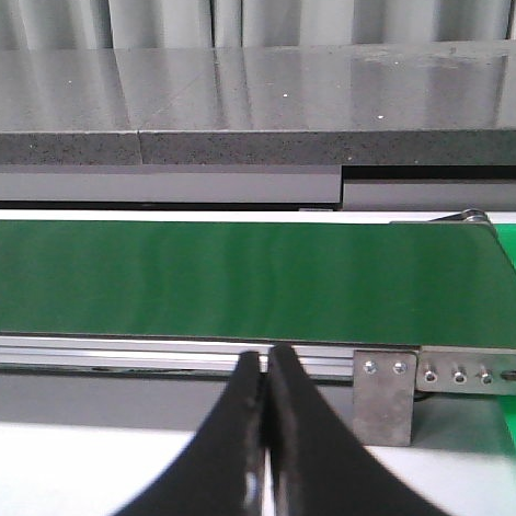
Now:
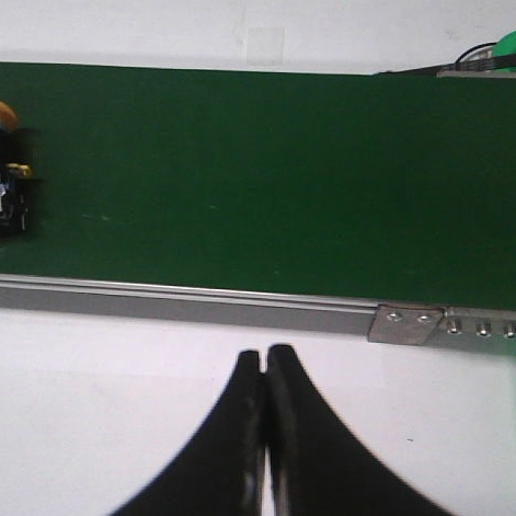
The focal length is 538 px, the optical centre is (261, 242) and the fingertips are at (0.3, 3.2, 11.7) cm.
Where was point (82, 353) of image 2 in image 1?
[40, 457]
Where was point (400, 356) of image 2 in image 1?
[388, 455]
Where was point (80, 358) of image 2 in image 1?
[36, 462]
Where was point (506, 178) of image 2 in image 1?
[454, 273]
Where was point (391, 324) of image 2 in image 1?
[371, 392]
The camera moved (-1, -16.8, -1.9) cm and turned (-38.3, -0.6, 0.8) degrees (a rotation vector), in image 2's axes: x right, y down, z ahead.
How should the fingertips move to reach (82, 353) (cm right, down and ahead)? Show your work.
In image 1: (40, 457)
Lens distortion: small
Without the rotation = (40, 457) rotated by (38.3, 0.6, -0.8) degrees = (54, 85)
Disparity in y = 85 - 353 = -268 px
Pixels from centre = 85 - 242 = -157 px
Depth = (focal length · move down - pixels from centre · move ahead) / disparity = (538 · (-16.8) - (-157) · (-1.9)) / (-268) = (-9038.4 - 298.3) / (-268) = -9336.7 / (-268) = 34.8 cm
Right of the camera = (x - centre x) · depth / focal length = (82 - 261) · 34.8 / 538 = -11.6 cm
Down from the camera = (y - centre y) · depth / focal length = (353 - 242) · 34.8 / 538 = 7.2 cm
Offset = (right, down, depth) - fingertips = (-11.6, 7.2, 34.8) - (0.3, 3.2, 11.7) = (-11.9, 4.0, 23.1) cm
Between the fingers? no
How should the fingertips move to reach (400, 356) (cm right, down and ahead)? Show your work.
In image 1: (388, 455)
Lens distortion: small
Without the rotation = (388, 455) rotated by (38.3, 0.6, -0.8) degrees = (391, 79)
Disparity in y = 79 - 356 = -277 px
Pixels from centre = 79 - 242 = -163 px
Depth = (focal length · move down - pixels from centre · move ahead) / disparity = (538 · (-16.8) - (-163) · (-1.9)) / (-277) = (-9038.4 - 309.7) / (-277) = -9348.1 / (-277) = 33.7 cm
Right of the camera = (x - centre x) · depth / focal length = (400 - 261) · 33.7 / 538 = 8.7 cm
Down from the camera = (y - centre y) · depth / focal length = (356 - 242) · 33.7 / 538 = 7.1 cm
Offset = (right, down, depth) - fingertips = (8.7, 7.1, 33.7) - (0.3, 3.2, 11.7) = (8.4, 3.9, 22.0) cm
Between the fingers? no
